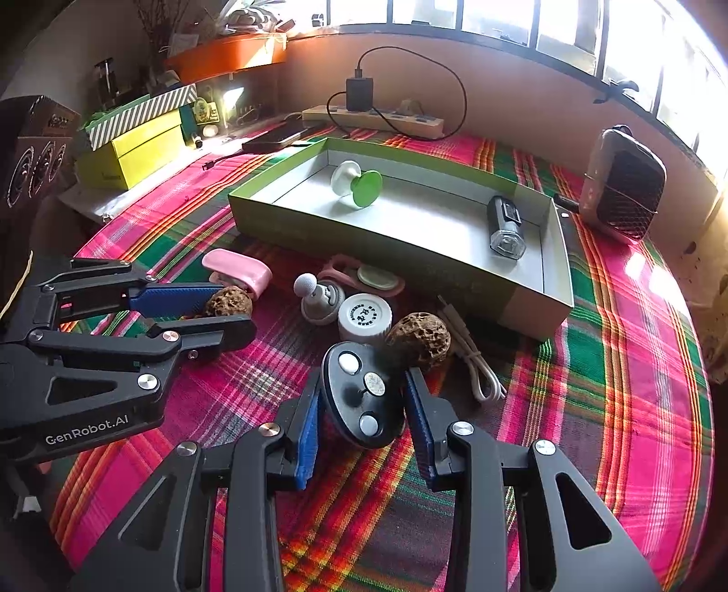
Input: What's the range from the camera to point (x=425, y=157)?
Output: 0.238 m
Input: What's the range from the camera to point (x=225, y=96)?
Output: 0.387 m
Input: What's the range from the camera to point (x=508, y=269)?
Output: 0.187 m
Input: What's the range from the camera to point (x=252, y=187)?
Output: 0.201 m
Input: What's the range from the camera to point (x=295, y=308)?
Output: 0.163 m
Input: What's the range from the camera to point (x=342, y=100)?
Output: 0.493 m
